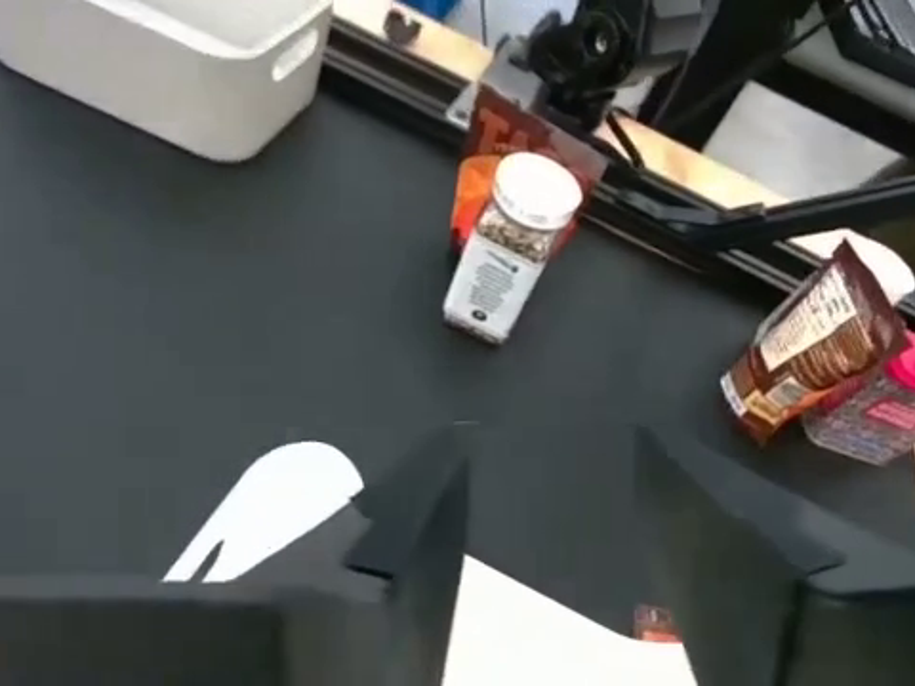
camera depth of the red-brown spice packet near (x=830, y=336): 13.6 inches
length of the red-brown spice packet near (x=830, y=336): 4.5 inches
